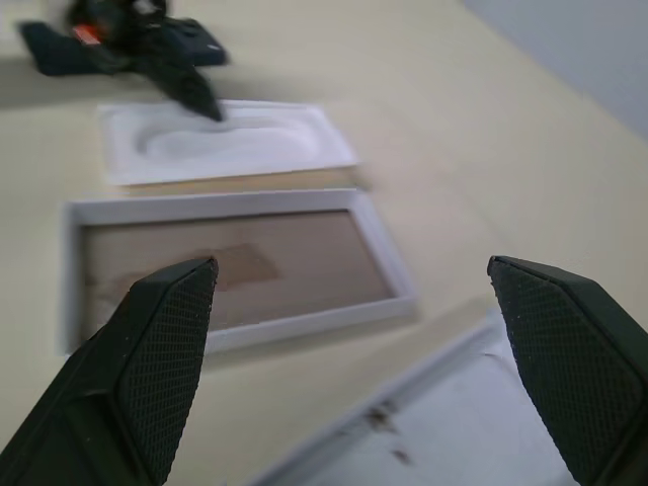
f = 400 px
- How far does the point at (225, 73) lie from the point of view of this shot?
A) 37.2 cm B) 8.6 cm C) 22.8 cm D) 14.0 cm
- A)
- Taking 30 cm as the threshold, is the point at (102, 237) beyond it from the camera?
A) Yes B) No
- B)
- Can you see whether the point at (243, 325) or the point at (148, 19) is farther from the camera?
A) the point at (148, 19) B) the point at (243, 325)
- A)
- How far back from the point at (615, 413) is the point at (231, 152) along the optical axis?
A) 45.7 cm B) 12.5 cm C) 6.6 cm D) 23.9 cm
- D)
